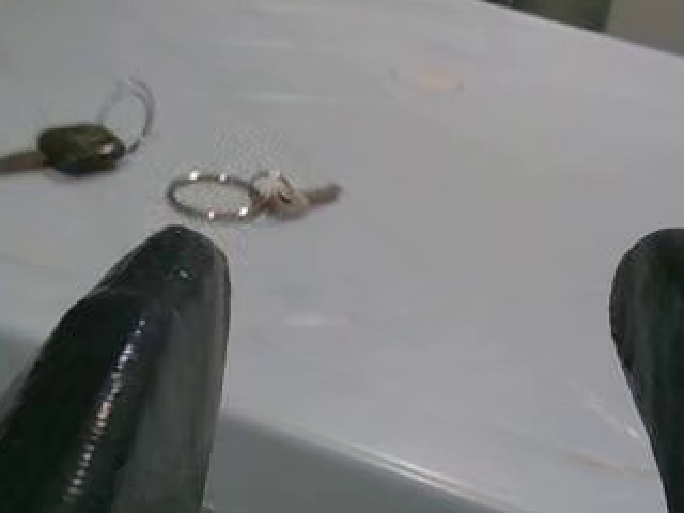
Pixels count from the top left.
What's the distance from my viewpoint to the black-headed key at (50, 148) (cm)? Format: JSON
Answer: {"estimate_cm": 35.1}
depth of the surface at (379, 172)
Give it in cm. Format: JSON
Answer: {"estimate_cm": 42.2}
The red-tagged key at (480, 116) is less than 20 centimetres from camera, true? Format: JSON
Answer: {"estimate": null}
